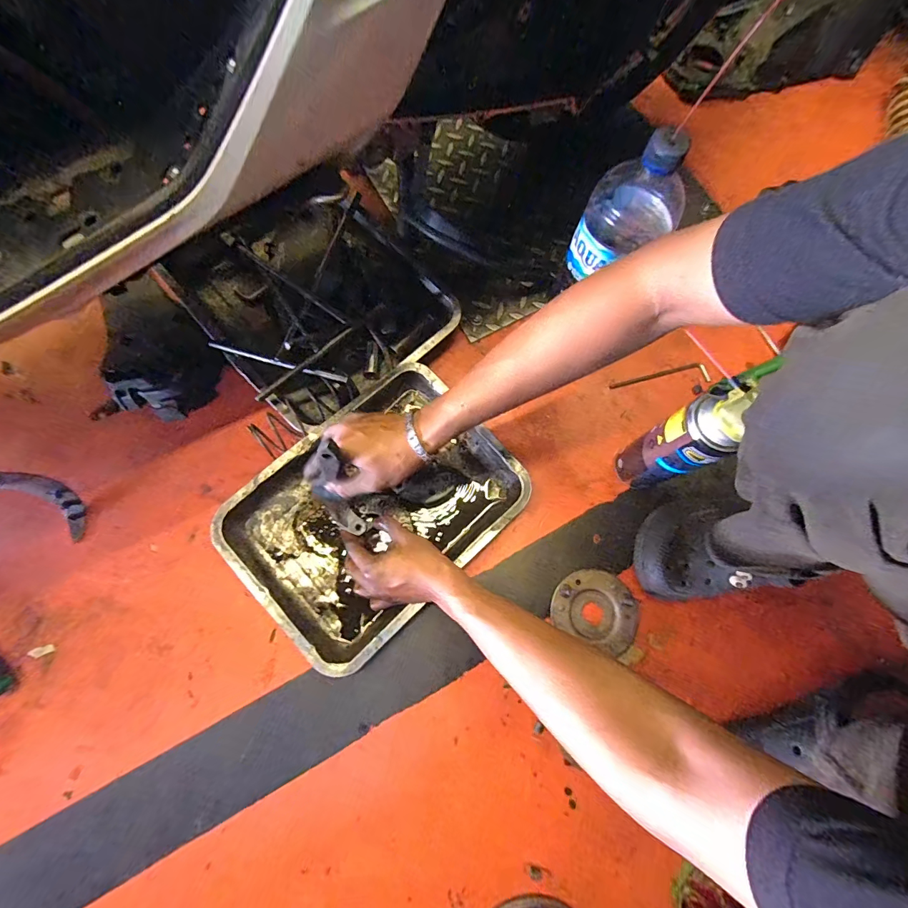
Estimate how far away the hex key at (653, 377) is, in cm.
62.7
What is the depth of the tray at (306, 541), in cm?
54.0
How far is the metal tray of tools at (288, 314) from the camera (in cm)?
60.3
